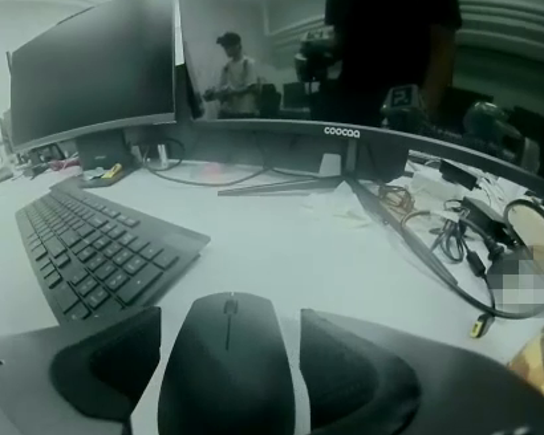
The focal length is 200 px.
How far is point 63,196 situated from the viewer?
0.237 metres

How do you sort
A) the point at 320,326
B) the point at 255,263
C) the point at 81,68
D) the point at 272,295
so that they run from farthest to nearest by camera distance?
the point at 81,68 → the point at 255,263 → the point at 272,295 → the point at 320,326

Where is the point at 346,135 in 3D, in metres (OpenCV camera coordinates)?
(0.094, -0.098, 0.235)

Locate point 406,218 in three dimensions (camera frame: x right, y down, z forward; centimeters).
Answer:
(17.4, 0.2, 24.4)

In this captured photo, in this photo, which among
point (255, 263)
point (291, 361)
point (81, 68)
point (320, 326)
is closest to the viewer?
point (320, 326)

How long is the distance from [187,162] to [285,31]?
39.1cm

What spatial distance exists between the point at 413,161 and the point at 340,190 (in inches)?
16.00

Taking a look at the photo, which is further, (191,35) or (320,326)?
(191,35)

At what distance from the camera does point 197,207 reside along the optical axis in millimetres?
281

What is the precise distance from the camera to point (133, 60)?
0.284 metres

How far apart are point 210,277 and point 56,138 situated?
0.546 metres

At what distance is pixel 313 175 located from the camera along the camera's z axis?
1.341 ft

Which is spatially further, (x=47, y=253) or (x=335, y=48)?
(x=335, y=48)

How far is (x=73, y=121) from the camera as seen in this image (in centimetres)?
29.4

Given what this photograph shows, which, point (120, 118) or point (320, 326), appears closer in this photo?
point (320, 326)

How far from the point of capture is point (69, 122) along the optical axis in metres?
0.293

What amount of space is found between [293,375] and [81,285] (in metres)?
0.170

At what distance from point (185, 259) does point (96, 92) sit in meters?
0.460

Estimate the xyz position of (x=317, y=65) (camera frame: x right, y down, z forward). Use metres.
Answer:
(0.063, -0.183, 0.212)

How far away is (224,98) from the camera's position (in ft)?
0.989

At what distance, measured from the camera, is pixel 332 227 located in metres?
0.246

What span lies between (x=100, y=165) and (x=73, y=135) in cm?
13.3

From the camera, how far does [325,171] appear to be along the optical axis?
39.4 centimetres
